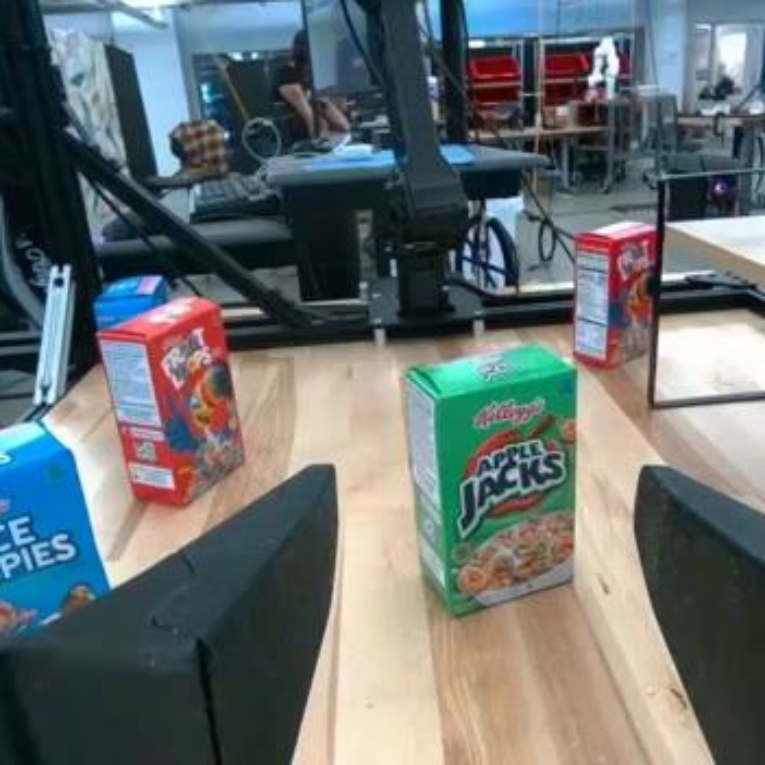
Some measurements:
The red box @ (166, 369) doesn't move. Which way, right or left, does the green cereal box @ (491, 404) need to travel in the image to reach it?

left

Is the red box @ (166, 369) narrow enough to grasp if the fingers open to 40 mm? Answer yes or no.

No.

I'm curious, is the green cereal box @ (491, 404) narrower than 40 mm? Answer yes or no.

No.

